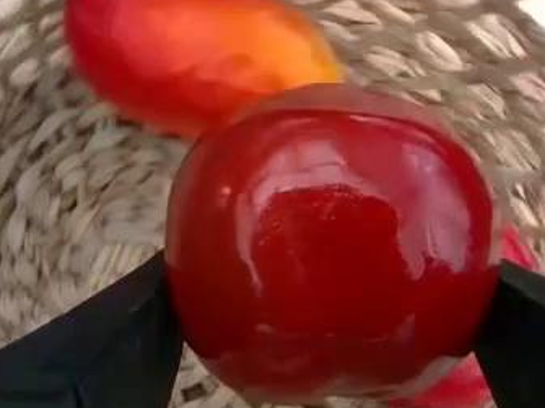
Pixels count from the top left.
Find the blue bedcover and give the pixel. not in the image
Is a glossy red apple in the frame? yes
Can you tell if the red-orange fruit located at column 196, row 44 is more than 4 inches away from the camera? yes
